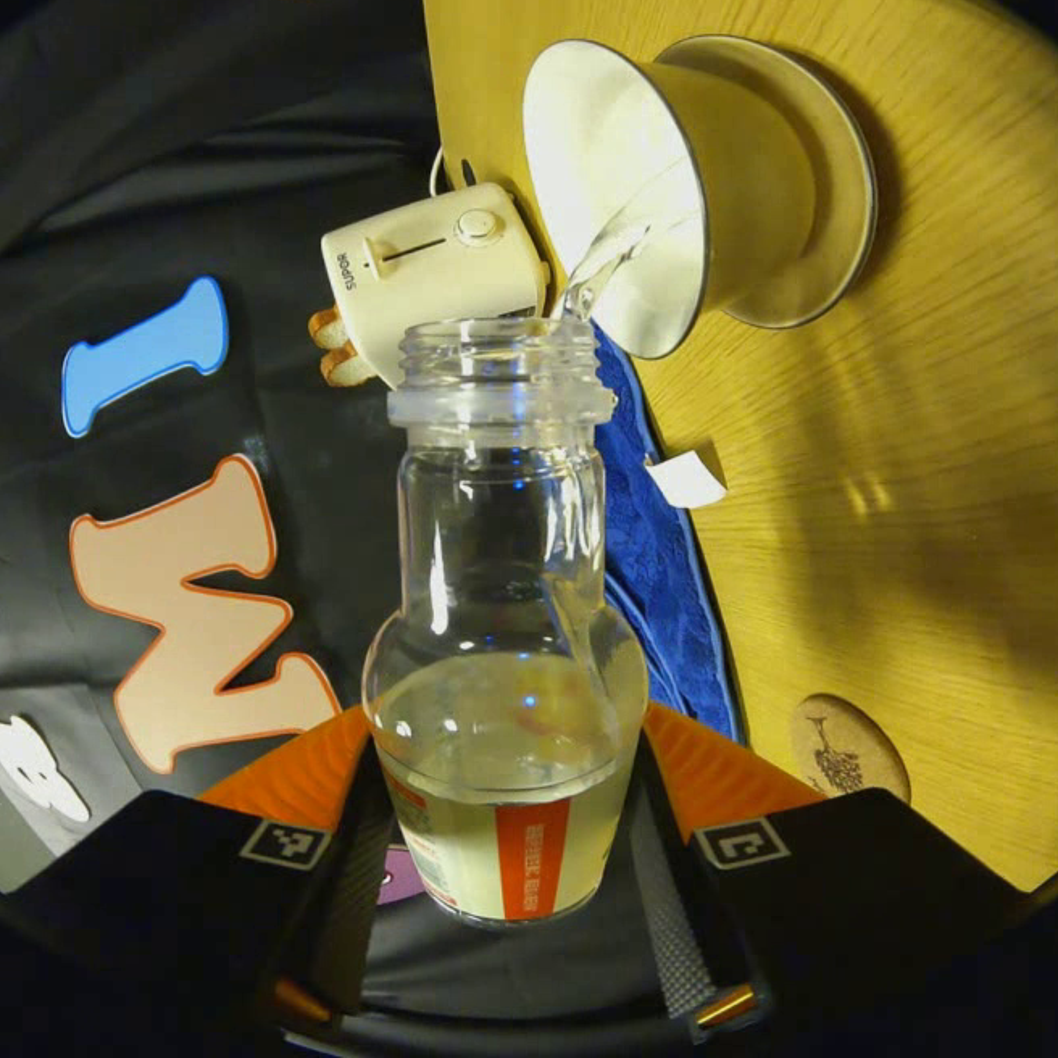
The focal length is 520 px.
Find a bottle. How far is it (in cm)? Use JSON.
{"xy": [502, 673], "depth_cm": 8.9}
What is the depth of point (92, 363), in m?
0.497
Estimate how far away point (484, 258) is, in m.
0.310
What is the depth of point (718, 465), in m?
0.208
